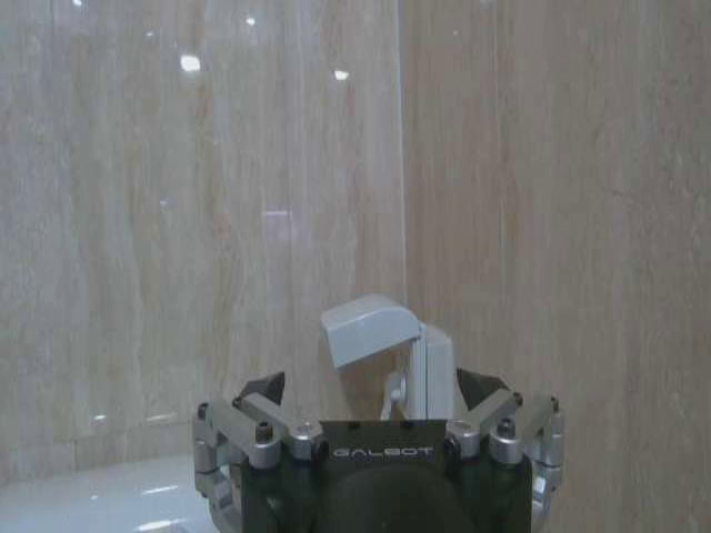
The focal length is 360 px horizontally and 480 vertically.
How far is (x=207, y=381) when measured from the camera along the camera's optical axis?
0.42 m

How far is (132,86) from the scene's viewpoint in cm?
42.0

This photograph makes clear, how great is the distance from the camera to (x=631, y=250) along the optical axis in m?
0.20

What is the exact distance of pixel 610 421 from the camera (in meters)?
0.21

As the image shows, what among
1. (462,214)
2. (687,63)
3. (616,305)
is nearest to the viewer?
(687,63)

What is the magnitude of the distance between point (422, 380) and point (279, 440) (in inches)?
12.12

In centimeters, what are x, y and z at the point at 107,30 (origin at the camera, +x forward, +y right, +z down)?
(41.8, -30.0, -21.9)

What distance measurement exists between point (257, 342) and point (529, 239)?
308mm

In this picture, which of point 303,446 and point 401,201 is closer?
point 303,446

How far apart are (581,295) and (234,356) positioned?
0.35 m

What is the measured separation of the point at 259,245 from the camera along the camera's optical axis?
1.438 feet

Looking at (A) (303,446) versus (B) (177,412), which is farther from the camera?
(B) (177,412)

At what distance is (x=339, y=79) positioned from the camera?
1.552 ft

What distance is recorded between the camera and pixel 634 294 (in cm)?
19.6

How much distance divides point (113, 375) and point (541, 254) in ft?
1.48

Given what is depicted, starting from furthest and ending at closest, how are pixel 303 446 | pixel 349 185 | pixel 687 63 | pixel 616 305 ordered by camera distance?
pixel 349 185
pixel 616 305
pixel 687 63
pixel 303 446

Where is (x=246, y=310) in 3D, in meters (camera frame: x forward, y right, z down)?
(0.430, -0.137, 0.030)

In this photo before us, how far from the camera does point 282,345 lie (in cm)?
43.6

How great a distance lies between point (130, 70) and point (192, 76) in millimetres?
70

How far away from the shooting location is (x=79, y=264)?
39.6 cm

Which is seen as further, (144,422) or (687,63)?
(144,422)

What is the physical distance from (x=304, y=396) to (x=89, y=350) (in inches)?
9.71

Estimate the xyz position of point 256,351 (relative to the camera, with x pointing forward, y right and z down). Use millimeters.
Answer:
(429, -125, 67)
